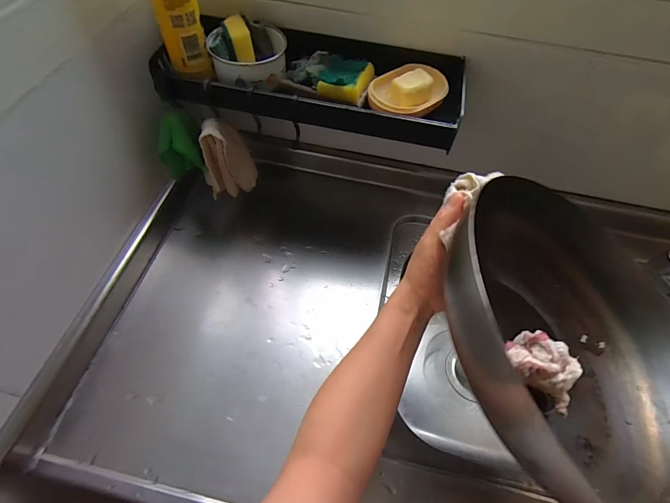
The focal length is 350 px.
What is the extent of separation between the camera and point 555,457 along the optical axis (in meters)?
0.198

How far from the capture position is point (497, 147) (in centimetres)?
73.9

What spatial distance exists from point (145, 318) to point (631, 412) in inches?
25.59

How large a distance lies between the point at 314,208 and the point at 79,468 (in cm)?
56.2

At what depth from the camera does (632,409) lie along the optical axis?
36.8 centimetres

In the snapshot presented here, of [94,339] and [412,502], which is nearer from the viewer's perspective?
[412,502]

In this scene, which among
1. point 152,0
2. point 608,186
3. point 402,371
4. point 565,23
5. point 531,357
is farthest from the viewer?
point 608,186

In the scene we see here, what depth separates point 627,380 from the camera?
1.271ft

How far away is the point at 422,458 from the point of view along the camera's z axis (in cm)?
44.9

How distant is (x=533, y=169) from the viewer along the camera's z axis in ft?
2.525

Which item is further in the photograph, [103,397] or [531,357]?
[103,397]

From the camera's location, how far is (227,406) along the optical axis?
1.546 feet

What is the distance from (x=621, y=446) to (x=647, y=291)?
7.05 inches

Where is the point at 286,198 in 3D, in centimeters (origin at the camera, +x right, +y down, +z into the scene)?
(-10.3, -11.0, 73.5)

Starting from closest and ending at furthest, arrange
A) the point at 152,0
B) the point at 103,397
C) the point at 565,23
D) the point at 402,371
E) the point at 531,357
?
the point at 531,357 → the point at 402,371 → the point at 152,0 → the point at 103,397 → the point at 565,23

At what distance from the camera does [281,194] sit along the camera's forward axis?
72.7 cm

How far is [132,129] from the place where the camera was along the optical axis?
544 mm

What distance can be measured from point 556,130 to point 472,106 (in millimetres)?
197

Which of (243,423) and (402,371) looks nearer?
(402,371)

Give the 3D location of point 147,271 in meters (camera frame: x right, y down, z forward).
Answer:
(-0.311, 0.033, 0.582)

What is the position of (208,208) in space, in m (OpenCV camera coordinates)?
(-0.231, -0.079, 0.641)

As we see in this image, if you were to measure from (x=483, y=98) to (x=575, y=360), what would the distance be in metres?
0.550

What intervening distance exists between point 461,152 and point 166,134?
562mm
